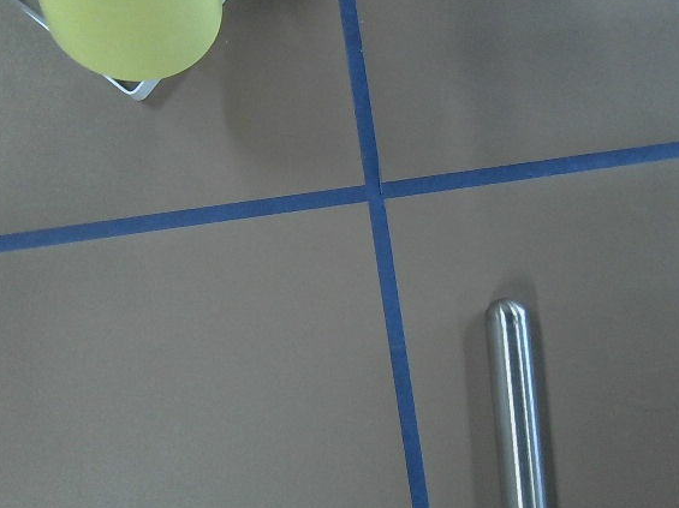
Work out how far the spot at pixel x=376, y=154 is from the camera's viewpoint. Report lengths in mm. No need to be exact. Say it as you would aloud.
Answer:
three hundred twenty-eight millimetres
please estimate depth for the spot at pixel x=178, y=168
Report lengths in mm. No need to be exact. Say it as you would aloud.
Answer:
three hundred thirty millimetres
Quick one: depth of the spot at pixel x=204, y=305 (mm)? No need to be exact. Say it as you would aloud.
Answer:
three hundred thirty millimetres
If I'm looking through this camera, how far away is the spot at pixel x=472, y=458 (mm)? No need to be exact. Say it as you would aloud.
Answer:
three hundred twenty-nine millimetres
